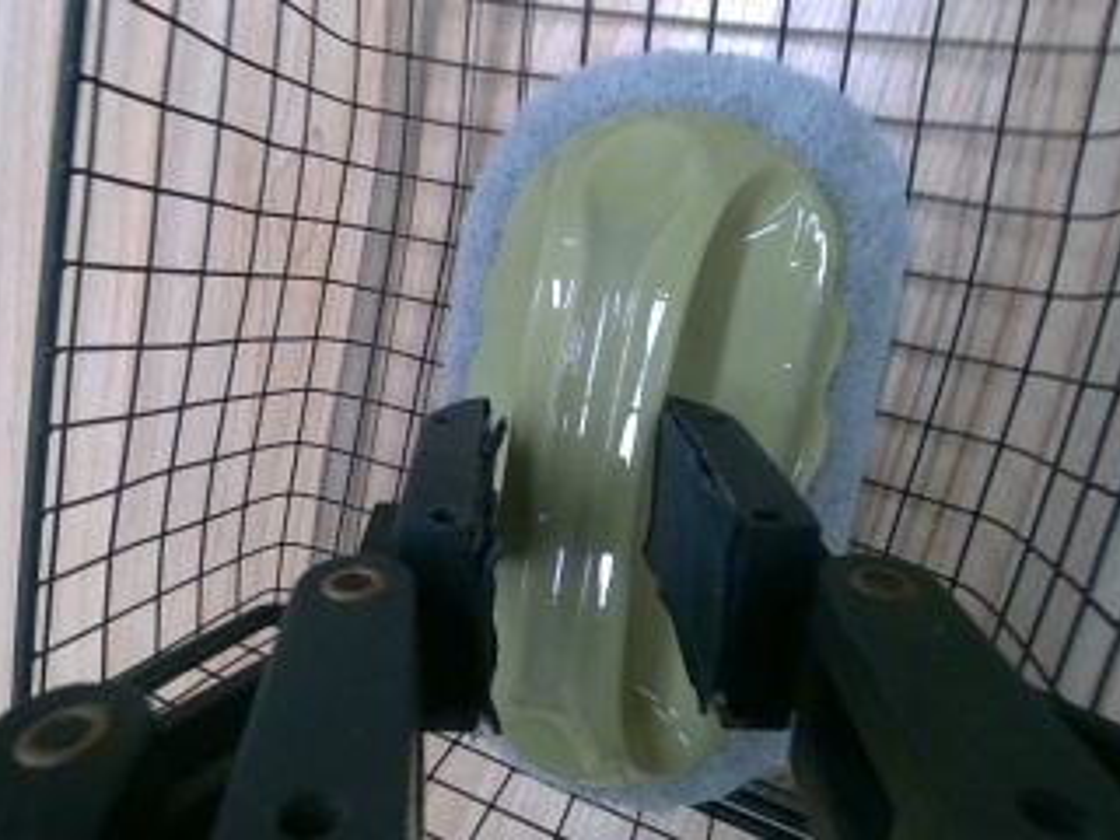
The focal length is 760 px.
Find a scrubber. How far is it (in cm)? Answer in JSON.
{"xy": [684, 229], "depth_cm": 8.9}
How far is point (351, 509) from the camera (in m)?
0.18
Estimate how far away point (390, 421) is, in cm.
17.9
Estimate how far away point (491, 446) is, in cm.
9.2
